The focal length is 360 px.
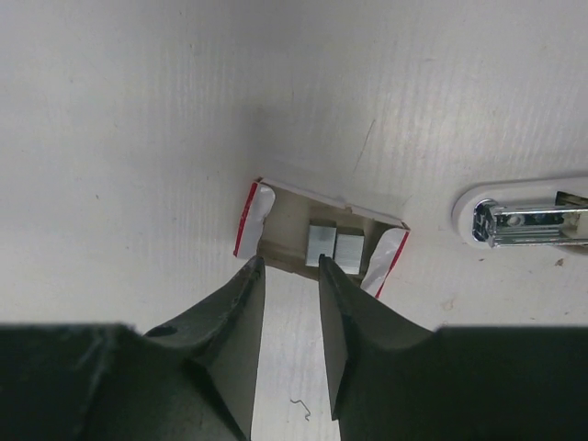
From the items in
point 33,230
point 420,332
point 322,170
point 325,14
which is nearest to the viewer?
point 420,332

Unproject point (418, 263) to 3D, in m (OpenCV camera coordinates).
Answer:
(0.059, 0.019, 0.170)

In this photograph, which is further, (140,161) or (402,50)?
(140,161)

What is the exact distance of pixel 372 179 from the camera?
15.7cm

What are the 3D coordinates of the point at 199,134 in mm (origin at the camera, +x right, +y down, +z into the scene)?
(-41, -38, 155)

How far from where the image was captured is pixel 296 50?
13.9 centimetres

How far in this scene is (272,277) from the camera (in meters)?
0.18

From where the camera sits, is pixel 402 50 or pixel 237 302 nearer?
pixel 237 302

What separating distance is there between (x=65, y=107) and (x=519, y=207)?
0.650ft

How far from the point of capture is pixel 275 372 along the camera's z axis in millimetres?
201

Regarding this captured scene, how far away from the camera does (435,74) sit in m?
0.14

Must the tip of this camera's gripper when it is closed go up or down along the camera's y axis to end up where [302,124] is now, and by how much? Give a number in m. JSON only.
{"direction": "up", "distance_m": 0.059}

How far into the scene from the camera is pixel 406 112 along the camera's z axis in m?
0.14

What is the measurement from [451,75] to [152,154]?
130 mm

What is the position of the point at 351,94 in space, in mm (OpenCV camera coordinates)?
(23, -52, 144)

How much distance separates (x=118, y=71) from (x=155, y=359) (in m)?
0.14

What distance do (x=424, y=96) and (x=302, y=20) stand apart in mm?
56

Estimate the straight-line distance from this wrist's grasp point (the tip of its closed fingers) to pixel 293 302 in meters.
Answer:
0.04

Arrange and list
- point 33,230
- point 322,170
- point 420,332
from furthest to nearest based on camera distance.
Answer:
1. point 33,230
2. point 322,170
3. point 420,332

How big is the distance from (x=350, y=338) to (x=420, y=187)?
102 millimetres

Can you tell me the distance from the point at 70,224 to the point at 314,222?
0.12 meters

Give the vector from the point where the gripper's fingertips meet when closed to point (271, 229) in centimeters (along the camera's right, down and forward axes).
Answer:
(-1.0, -1.5, 1.7)

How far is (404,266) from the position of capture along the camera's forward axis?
0.17m

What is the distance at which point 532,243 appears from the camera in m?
0.15

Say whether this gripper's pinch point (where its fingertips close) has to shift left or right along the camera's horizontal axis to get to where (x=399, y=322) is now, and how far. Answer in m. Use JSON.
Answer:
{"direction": "right", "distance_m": 0.025}

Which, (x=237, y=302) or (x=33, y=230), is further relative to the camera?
(x=33, y=230)

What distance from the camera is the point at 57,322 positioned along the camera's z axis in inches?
7.88
